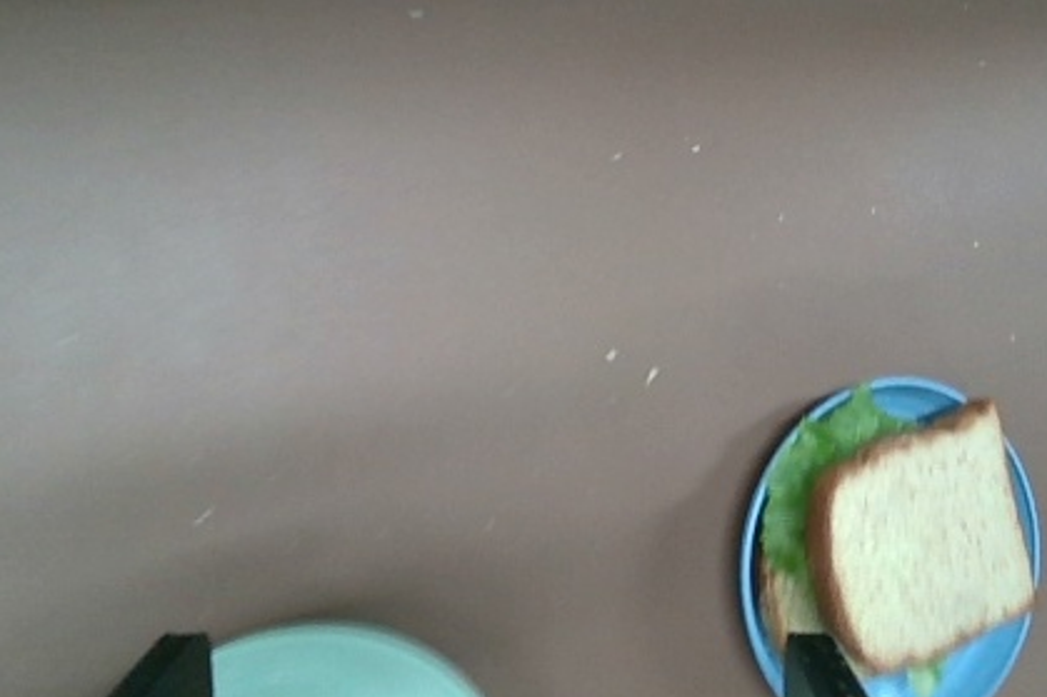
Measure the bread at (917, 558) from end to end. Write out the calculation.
Real span ≈ 11.4 cm
Edges: (892, 438), (939, 657)
Apparent span = √((939 − 892)² + (657 − 438)²) = 224 px
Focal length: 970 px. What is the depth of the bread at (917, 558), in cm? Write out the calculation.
Depth = focal length × real span / apparent span = 970 × 11.4 / 224 = 49.4 cm
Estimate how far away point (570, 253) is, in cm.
49.4
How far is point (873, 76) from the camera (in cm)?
57.3
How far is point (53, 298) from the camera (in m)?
0.404
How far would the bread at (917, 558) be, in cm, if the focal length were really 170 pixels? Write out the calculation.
Depth = focal length × real span / apparent span = 170 × 11.4 / 224 = 8.7 cm
